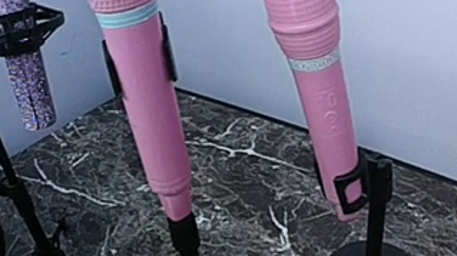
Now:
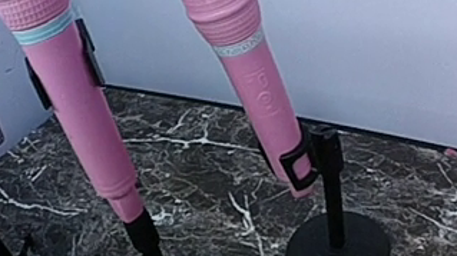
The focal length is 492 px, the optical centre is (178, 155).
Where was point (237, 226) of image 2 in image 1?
[273, 241]
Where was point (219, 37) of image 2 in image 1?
[297, 51]
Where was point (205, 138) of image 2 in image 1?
[252, 149]
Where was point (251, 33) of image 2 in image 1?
[329, 51]
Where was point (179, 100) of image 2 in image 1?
[230, 108]
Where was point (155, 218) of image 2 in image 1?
[195, 220]
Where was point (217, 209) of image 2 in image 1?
[255, 221]
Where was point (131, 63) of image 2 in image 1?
[186, 65]
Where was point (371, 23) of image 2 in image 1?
[433, 59]
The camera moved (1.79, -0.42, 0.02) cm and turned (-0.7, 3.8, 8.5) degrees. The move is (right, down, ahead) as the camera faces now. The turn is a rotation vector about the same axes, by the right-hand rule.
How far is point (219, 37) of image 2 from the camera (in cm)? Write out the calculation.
Same point in image 1: (297, 51)
Lens distortion: too large to triangulate
Estimated depth ≈ 29.3 cm
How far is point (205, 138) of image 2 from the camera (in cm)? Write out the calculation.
Same point in image 1: (252, 149)
Lens distortion: small
With the camera's turn undone = (252, 149) rotated by (0.7, -3.8, -8.5) degrees = (217, 135)
Disparity in x = 217 - 205 = 12 px
Pixels from centre = 217 - 178 = 39 px
Depth = (focal length · move right - pixels from centre · move ahead) / disparity = (492 · 1.79 - 39 · 0.02) / 12 = (880.68 - 0.78) / 12 = 879.9 / 12 = 73.3 cm
